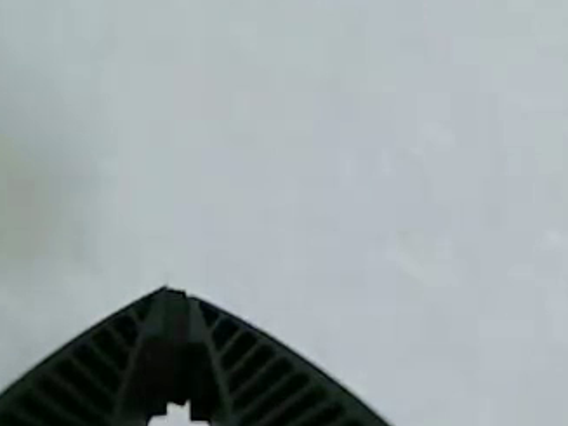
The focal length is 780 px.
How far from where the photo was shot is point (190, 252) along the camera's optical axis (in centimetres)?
16.5

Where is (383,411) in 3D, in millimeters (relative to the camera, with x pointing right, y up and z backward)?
(21, -43, -172)

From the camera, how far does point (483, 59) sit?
16.1 centimetres

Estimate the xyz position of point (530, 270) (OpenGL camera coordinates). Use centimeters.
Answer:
(5.1, -1.2, -16.8)

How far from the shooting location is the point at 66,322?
167mm

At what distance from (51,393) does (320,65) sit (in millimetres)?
88

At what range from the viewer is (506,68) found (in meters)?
0.161

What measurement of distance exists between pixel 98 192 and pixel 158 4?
0.041m

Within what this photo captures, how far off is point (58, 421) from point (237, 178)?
7.7 centimetres

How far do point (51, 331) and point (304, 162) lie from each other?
0.065 meters

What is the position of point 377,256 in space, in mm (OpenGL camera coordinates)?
(20, -9, -166)

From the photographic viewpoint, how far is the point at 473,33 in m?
0.160

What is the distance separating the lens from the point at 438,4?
0.520ft

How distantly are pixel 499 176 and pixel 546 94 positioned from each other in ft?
0.061

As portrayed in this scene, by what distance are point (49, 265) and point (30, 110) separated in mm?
33

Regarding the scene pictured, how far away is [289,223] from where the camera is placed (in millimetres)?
165

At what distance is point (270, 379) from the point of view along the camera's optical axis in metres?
0.107

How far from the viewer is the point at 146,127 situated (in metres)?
0.161
